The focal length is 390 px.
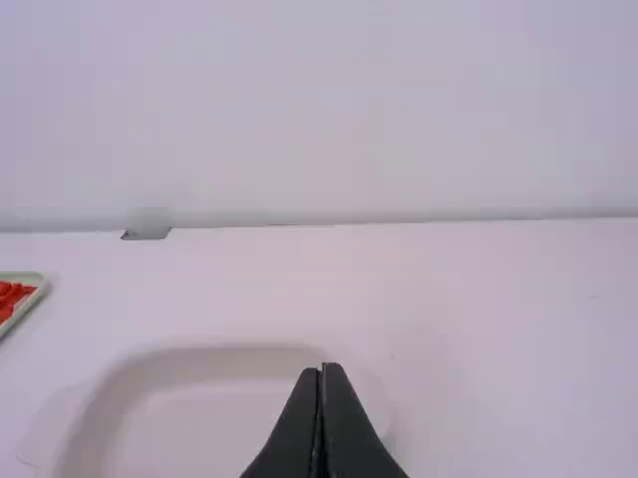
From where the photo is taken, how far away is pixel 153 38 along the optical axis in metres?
0.479

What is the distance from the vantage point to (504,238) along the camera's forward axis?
541 mm

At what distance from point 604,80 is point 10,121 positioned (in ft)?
2.615

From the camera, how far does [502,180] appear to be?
578mm

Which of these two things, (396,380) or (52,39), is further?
(52,39)

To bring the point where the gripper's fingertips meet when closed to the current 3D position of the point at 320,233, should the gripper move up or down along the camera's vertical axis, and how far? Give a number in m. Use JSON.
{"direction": "up", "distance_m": 0.049}

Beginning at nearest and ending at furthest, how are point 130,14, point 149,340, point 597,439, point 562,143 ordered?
1. point 597,439
2. point 149,340
3. point 130,14
4. point 562,143

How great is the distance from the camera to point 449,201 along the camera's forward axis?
59.2 centimetres

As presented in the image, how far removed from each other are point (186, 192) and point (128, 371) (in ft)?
1.064

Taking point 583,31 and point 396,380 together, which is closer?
point 396,380

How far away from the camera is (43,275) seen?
460 millimetres

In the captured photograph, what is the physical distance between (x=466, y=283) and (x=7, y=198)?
657 mm

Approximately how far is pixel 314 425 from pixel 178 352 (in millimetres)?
291

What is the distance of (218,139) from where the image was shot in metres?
0.541

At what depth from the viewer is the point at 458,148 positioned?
0.554m

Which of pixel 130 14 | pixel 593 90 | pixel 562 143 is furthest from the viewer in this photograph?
pixel 562 143

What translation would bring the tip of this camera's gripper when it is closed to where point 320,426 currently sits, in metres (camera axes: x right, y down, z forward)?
(-0.001, -0.004, -0.029)

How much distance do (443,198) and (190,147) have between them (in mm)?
375

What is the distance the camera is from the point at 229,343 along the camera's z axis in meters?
0.332

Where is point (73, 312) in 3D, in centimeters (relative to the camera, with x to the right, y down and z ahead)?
(-26.5, 7.4, 41.5)

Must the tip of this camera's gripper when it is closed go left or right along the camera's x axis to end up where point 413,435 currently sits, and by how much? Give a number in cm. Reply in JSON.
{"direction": "right", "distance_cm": 6.9}

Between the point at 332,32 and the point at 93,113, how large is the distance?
0.333 meters

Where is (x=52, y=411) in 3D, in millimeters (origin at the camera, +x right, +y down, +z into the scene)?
(-183, 115, 264)

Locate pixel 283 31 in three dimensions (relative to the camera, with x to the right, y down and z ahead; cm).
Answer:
(-4.5, -26.2, 47.9)

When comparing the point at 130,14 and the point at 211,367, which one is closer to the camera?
the point at 211,367

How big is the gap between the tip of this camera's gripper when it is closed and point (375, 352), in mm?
281

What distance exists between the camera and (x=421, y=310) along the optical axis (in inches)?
16.29
